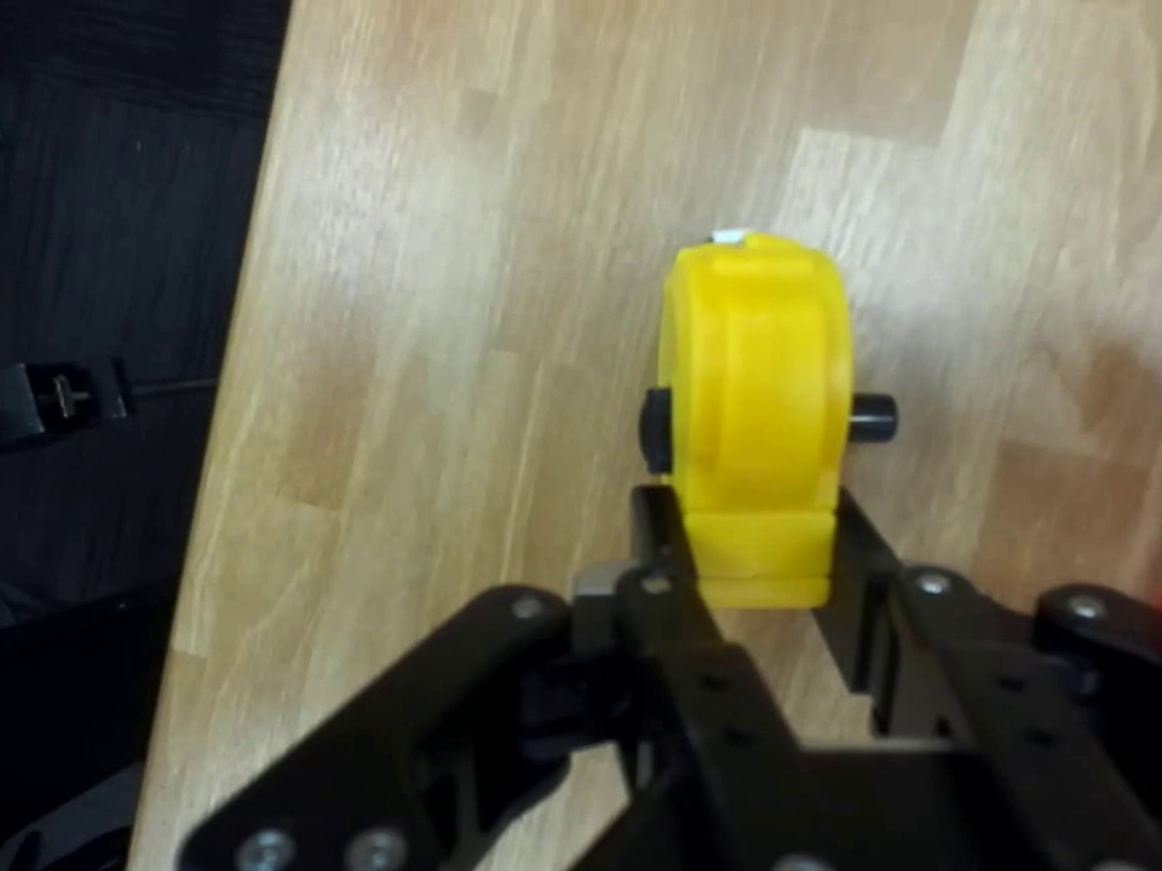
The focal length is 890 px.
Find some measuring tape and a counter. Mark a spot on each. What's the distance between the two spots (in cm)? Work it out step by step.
Measuring tape: pixel (759, 376), depth ≈ 14.4 cm
Counter: pixel (392, 243), depth ≈ 20.4 cm
Difference across the image ≈ 8.0 cm
Depth difference = 20.4 − 14.4 = 6.0 cm
Distance = √(difference across the image² + depth difference²) = √(8.0² + 6.0²) = 10.0 cm
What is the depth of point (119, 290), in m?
1.127
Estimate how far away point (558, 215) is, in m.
0.195
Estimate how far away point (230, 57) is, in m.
1.073
